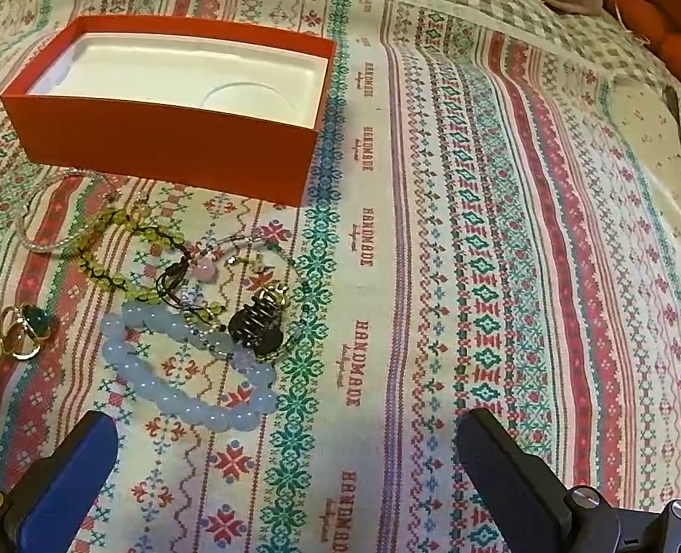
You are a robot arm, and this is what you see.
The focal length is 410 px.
What is the distance between the camera and the open red box at (156, 144), in mm?
Around 183 mm.

depth from camera for the point at (108, 382)
Give it in mm.
Around 152 mm.

Please tell me the depth of the point at (383, 466) as seen from the camera. Give it in mm.
Around 162 mm.

From the camera's point of view, is the point at (378, 324) more than 140 mm away?
Yes.

dist the point at (634, 344) to the open red box at (156, 144), in mm?
Around 320 mm.

Estimate depth: the point at (634, 344). Give it in mm.
Around 225 mm.

Camera distance of the point at (200, 99), in mm?
Around 196 mm.

